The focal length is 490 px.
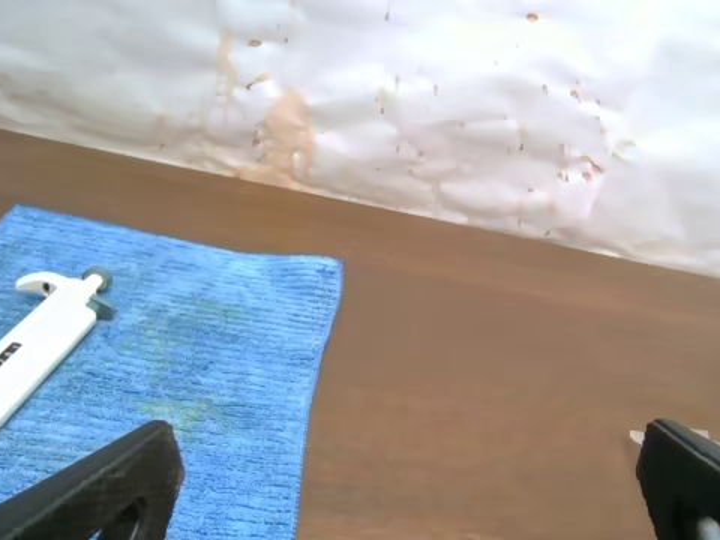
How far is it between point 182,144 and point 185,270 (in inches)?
9.59

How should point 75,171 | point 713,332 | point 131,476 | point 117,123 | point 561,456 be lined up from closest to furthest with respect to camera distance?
point 131,476 < point 561,456 < point 713,332 < point 75,171 < point 117,123

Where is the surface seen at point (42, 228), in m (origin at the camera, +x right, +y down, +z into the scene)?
(-0.273, -0.036, 0.440)

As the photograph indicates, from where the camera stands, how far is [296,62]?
55.0 centimetres

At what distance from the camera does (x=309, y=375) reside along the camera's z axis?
34.4cm

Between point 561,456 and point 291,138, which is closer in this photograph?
point 561,456

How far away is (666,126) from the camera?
54.7 cm

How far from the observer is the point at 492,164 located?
583mm

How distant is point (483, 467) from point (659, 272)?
0.448 meters

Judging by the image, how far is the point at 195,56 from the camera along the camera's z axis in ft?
1.820

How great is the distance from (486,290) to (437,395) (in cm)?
17.0

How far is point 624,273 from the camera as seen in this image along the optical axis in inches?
22.71

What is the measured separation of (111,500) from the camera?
8.3 centimetres

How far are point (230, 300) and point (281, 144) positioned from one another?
0.262m

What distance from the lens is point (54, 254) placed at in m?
0.413

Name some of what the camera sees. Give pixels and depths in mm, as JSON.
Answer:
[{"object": "pipette", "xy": [11, 360], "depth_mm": 287}, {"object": "pale wall", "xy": [528, 105], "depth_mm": 549}, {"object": "cloth", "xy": [213, 360], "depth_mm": 340}]

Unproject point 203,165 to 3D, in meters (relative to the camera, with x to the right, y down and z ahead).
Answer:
(-0.190, -0.128, 0.613)

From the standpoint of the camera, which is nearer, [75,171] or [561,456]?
[561,456]
